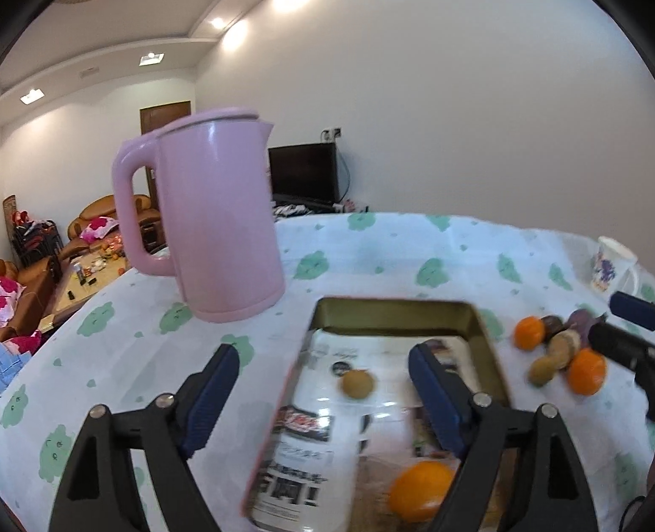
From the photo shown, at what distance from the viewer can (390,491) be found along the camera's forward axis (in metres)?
0.10

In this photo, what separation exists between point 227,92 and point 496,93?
9.523 ft

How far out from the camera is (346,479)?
121mm

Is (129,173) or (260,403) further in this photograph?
(129,173)

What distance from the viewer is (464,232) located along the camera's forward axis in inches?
15.17

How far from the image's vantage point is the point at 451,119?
44.64 inches

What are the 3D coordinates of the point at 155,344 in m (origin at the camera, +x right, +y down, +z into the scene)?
(-0.193, 0.085, 0.233)

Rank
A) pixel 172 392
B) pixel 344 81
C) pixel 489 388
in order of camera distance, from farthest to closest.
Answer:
pixel 344 81
pixel 172 392
pixel 489 388

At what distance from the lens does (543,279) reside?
32.7 cm

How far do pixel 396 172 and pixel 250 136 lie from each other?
1446 millimetres

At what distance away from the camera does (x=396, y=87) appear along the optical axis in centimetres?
126.6

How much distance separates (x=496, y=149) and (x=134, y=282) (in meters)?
1.51

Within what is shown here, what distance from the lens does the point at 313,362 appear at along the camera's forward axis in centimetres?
21.3

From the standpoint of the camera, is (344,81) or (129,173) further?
(344,81)

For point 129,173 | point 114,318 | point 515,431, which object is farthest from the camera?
point 114,318

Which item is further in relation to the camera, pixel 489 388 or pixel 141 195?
pixel 141 195

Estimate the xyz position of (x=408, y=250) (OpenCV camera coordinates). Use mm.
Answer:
(124, -25, 382)

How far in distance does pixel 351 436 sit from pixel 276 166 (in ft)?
7.20

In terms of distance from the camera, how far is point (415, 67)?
44.34 inches

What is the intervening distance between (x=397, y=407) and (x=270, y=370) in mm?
113

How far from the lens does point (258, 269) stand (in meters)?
0.28

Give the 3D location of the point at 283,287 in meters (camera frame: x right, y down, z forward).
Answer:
(-0.057, 0.028, 0.333)

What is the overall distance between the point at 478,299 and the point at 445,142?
1.27m
